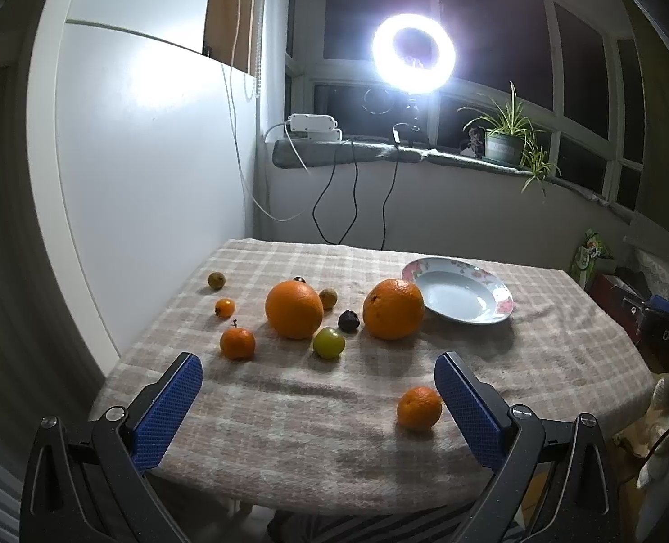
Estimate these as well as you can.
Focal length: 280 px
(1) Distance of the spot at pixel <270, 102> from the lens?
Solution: 74.9 centimeters
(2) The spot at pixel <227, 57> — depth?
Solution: 55.7 centimeters
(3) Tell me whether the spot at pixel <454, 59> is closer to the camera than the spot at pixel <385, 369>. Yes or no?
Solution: no
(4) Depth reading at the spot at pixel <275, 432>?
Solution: 20.1 centimeters
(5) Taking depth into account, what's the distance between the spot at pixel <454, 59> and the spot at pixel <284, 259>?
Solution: 83.5 centimeters
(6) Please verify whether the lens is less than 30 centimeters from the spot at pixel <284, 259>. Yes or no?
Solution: no
